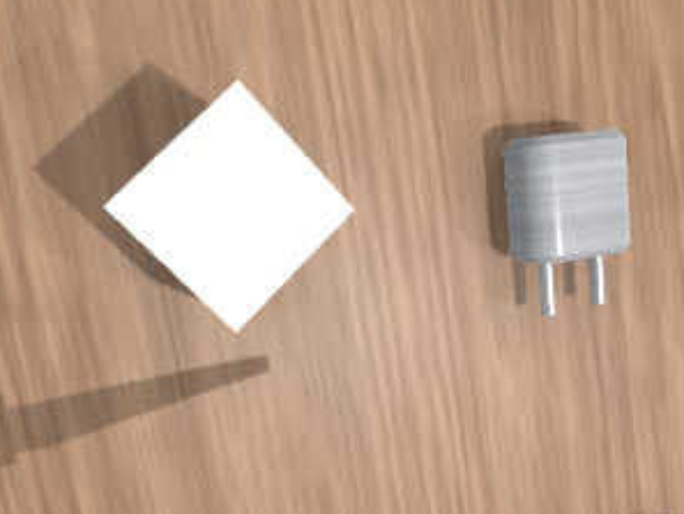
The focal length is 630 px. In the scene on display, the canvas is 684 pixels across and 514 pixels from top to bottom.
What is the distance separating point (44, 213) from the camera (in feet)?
0.499

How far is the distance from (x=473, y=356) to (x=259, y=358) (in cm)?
6.9

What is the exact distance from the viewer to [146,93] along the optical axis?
158 millimetres

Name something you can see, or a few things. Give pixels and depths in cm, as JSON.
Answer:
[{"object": "plug", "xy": [567, 203], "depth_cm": 18.2}, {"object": "cube", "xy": [231, 206], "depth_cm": 13.1}]

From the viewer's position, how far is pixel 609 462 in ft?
0.733

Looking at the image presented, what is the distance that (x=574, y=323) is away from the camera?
213 millimetres

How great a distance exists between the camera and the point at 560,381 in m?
0.213

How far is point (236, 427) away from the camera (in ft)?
0.573

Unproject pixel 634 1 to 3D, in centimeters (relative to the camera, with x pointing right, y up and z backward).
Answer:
(9.6, 8.4, -20.9)

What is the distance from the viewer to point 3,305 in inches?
5.94

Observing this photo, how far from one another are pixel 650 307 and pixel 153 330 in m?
0.168

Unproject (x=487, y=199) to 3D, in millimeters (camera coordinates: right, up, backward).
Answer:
(45, 18, -196)

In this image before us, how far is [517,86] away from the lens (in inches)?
7.72
